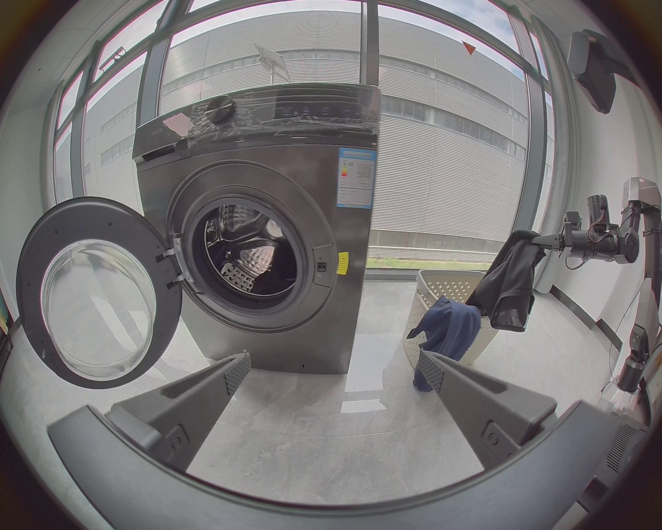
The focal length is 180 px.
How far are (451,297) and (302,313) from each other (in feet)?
2.229

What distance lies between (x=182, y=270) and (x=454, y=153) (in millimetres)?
1569

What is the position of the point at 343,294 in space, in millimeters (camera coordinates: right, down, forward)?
(32, 74, 433)

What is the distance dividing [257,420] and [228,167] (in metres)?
0.717

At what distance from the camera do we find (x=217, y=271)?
19.55 inches

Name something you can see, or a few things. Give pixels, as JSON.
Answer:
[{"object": "drum", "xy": [246, 255]}]

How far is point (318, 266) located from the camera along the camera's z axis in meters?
0.405

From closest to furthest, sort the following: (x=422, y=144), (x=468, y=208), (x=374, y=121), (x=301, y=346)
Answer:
(x=374, y=121) < (x=301, y=346) < (x=422, y=144) < (x=468, y=208)

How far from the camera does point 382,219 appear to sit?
1.165m

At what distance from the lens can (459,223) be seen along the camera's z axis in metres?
1.179

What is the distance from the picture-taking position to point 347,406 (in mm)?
511

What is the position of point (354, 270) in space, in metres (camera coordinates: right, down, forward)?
(0.054, 0.014, 0.403)

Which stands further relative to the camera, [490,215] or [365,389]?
[490,215]

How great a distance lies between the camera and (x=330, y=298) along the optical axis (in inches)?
17.24

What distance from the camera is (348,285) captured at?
0.420m

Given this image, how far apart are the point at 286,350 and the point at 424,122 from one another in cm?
142.1

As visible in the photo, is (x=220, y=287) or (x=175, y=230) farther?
(x=220, y=287)

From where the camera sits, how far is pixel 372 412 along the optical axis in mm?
491
